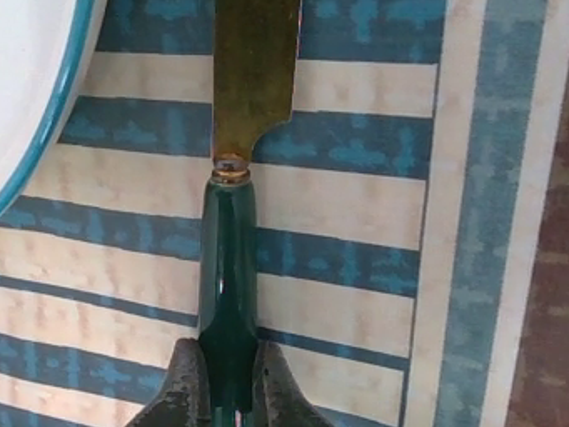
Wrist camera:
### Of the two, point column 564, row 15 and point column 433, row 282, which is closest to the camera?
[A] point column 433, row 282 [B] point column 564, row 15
B

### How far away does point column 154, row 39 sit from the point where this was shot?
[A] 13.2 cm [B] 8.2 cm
A

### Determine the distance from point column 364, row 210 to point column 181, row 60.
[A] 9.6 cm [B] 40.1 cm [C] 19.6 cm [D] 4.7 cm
D

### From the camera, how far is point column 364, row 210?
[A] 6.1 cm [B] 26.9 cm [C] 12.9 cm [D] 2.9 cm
C

